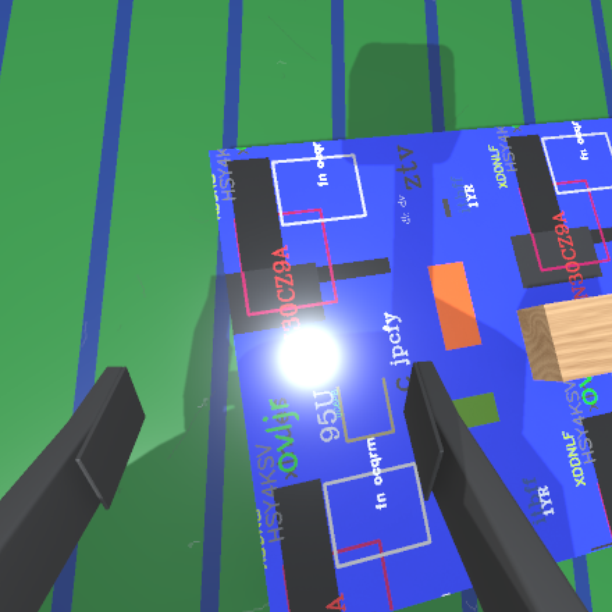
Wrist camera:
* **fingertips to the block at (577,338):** 11.0 cm.
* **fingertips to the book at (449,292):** 8.3 cm.
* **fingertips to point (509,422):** 9.6 cm.
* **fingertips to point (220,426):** 5.9 cm.
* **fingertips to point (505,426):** 9.5 cm.
